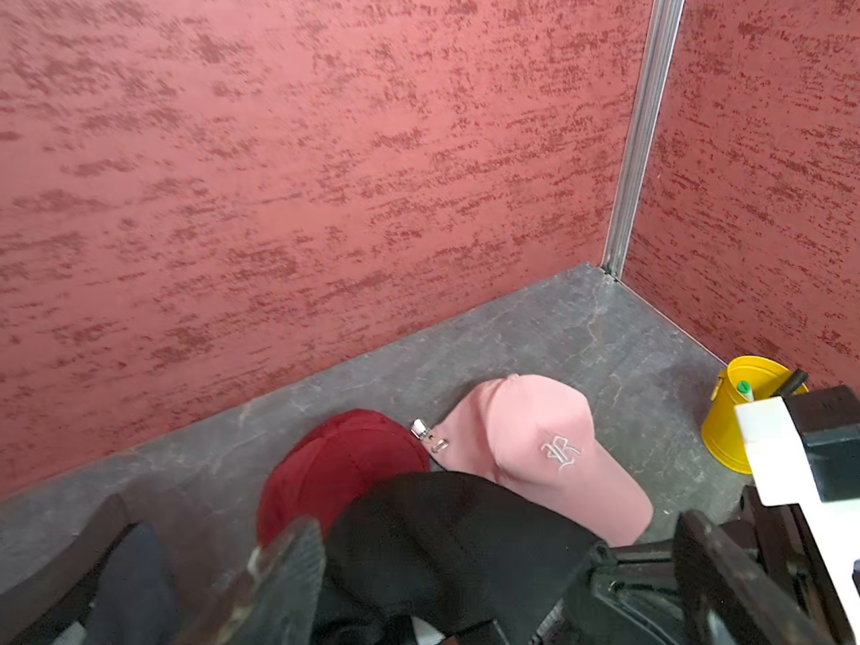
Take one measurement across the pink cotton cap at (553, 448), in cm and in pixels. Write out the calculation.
True size ≈ 25.6 cm
Endpoints: (458, 404), (643, 490)
Apparent size = √((643 - 458)² + (490 - 404)²) = 204 px
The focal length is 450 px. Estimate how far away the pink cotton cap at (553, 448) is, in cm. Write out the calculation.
Depth = focal length · true size / apparent size = 450 · 25.6 / 204 = 56.5 cm
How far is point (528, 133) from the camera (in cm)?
70.2
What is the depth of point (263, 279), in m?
0.590
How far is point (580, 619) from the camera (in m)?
0.252
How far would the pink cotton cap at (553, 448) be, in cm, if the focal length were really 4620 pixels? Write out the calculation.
Depth = focal length · true size / apparent size = 4620 · 25.6 / 204 = 579.8 cm
